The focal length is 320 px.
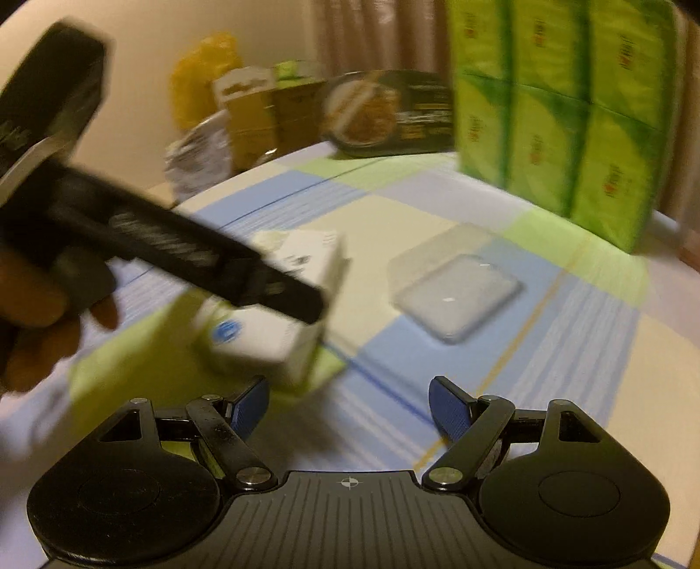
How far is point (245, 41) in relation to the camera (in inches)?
47.70

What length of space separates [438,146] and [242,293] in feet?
1.425

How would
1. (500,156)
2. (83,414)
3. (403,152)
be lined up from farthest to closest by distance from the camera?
(403,152), (500,156), (83,414)

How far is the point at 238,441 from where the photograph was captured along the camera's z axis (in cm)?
7.0

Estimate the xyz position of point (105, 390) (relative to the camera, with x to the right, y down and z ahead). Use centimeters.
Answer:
(-16.7, 6.0, 17.4)

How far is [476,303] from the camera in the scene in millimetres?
206

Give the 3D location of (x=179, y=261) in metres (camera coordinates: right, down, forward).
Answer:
(-0.049, -0.012, 0.086)

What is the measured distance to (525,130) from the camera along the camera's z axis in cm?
26.9

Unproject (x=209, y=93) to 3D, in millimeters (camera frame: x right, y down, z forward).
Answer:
(-593, -894, 1102)

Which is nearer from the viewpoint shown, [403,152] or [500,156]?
[500,156]

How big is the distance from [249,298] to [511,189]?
336mm

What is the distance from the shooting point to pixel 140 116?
1100 millimetres

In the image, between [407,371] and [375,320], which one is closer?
[407,371]

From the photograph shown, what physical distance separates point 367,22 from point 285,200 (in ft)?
4.958

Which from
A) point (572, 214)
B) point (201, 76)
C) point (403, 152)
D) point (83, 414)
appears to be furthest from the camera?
point (201, 76)

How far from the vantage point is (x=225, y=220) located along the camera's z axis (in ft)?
1.080

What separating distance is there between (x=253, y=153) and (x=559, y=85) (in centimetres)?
104.9

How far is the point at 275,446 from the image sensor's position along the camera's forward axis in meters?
0.148

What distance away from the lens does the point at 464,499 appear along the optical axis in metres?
0.051

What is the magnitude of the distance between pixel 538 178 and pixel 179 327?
364 mm

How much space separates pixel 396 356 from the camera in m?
0.182

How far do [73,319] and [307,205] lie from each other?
0.261m
